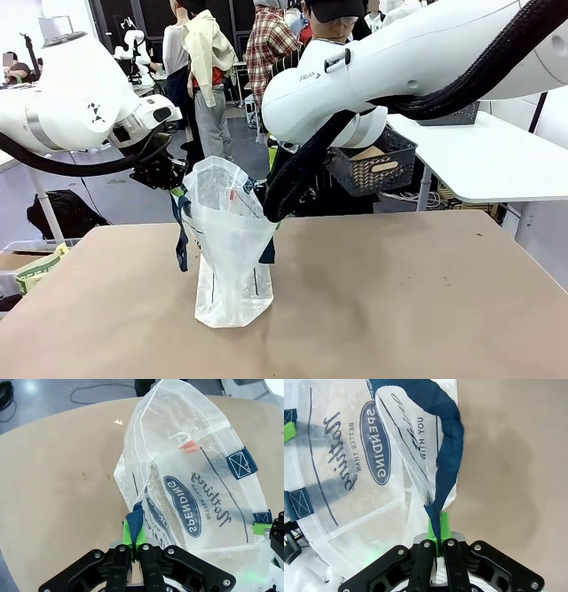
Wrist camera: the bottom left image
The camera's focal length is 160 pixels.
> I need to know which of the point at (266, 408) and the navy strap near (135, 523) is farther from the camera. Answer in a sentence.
Of the two, the point at (266, 408) and the navy strap near (135, 523), the farther is the point at (266, 408).
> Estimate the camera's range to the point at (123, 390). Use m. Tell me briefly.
The depth of the point at (123, 390) is 1.252 meters.
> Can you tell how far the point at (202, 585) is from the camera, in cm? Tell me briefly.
The depth of the point at (202, 585) is 7.5 centimeters.
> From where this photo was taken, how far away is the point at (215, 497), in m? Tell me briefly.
The depth of the point at (215, 497) is 0.240 meters.
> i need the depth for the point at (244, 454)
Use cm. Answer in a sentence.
The camera sees the point at (244, 454) at a depth of 17.6 centimeters.
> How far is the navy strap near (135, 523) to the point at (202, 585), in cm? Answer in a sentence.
The vector from the navy strap near (135, 523) to the point at (202, 585) has a length of 7.2 centimeters.
